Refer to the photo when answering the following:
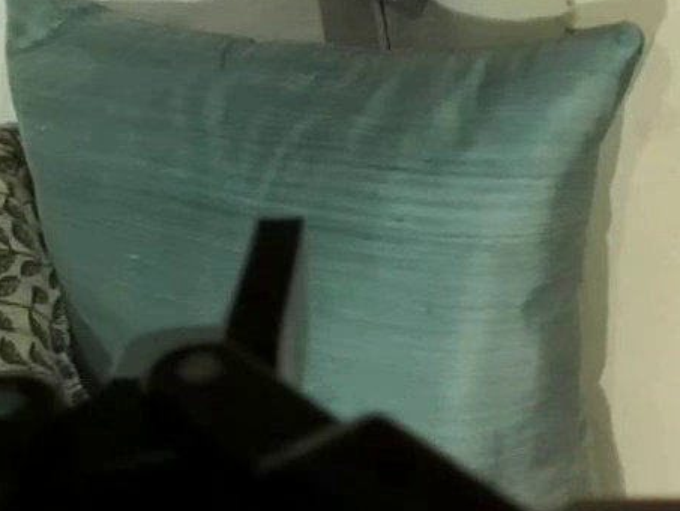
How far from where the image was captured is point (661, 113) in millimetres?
518

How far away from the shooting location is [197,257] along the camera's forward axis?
0.556m

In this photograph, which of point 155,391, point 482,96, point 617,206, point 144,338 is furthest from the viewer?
point 144,338

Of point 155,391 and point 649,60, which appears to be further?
point 649,60

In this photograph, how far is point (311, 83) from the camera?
1.770 ft

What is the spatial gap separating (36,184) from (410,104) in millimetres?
245

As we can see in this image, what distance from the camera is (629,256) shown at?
558 millimetres

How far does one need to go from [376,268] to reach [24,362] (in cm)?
22.0

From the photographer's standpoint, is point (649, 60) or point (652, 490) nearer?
point (649, 60)

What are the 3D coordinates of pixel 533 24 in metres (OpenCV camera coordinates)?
(0.094, -0.112, 0.524)

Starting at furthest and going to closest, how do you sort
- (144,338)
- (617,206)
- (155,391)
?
1. (144,338)
2. (617,206)
3. (155,391)

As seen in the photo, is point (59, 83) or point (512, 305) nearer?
point (512, 305)

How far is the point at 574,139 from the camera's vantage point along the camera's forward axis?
0.465 metres

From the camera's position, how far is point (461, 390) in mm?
508

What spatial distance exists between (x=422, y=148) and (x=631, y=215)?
0.419 ft

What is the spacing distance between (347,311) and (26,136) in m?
0.232

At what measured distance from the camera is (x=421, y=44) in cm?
60.6

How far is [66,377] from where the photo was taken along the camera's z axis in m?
0.636

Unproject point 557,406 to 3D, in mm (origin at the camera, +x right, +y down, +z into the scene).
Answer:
(105, 72, 536)

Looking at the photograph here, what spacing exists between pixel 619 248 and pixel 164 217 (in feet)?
0.762

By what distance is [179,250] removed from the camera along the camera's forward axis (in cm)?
56.3

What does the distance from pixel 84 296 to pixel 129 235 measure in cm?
6.3

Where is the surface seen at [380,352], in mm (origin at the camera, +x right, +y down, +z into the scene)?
(19, 44, 514)
